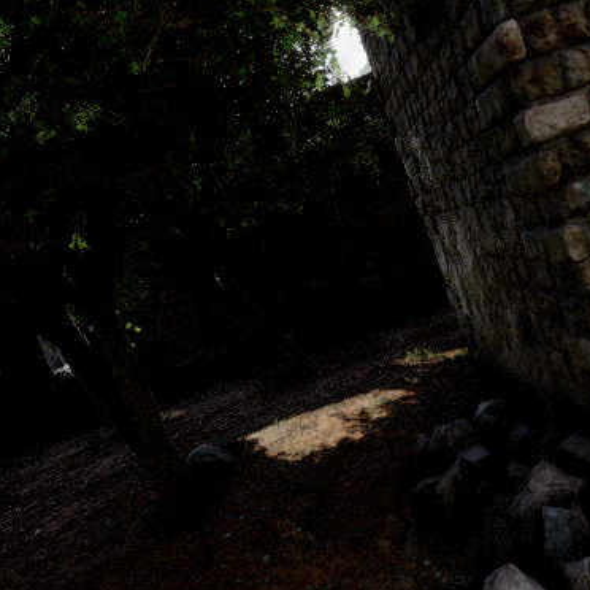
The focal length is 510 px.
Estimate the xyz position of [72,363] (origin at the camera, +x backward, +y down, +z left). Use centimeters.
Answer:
(-835, 101, 322)

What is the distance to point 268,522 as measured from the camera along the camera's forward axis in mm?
7141

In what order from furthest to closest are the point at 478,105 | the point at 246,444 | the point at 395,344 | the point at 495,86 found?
the point at 395,344 > the point at 246,444 > the point at 478,105 > the point at 495,86

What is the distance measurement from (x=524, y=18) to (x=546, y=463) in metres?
4.64

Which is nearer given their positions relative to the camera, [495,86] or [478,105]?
[495,86]

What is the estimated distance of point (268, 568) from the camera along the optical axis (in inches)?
245

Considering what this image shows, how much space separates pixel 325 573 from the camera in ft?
19.6

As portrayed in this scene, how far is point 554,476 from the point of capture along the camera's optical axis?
202 inches

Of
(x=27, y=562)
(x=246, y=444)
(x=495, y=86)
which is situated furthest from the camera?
(x=246, y=444)

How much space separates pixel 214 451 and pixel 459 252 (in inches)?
228

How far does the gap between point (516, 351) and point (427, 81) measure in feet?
14.4

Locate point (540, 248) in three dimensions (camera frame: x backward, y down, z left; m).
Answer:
(-5.38, -0.54, -2.82)

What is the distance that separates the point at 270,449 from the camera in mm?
9601

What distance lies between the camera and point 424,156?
8754 millimetres

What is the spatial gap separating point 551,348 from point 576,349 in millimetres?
893

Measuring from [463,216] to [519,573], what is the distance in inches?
201

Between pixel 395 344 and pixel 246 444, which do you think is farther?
pixel 395 344

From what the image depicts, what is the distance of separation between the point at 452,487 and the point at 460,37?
537 cm

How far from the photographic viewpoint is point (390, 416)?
29.7 ft

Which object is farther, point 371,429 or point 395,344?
point 395,344

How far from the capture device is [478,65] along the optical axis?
5.21 meters

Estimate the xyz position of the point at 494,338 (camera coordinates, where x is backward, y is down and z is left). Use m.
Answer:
(-8.60, 0.77, -3.59)

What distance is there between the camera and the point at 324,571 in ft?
19.7
